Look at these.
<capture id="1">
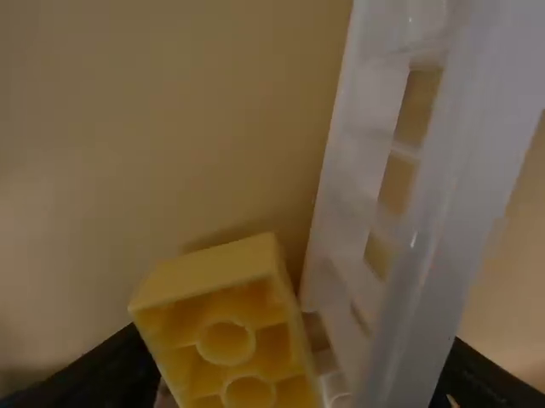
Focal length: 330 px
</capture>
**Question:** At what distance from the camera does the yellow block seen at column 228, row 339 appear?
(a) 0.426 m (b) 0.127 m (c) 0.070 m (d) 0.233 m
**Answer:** c

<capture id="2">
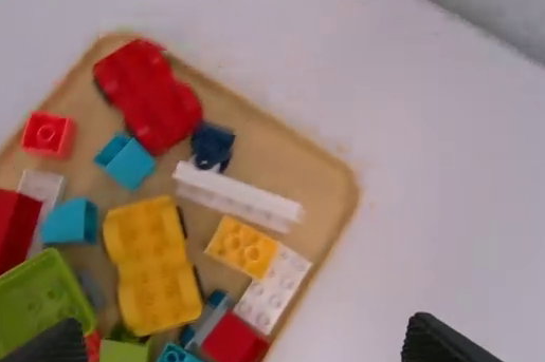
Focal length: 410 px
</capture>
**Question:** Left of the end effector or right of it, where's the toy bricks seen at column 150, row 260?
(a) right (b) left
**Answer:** b

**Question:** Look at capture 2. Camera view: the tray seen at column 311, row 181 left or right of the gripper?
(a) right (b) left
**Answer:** a

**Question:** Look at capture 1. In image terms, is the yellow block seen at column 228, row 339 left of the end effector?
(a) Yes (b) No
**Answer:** a

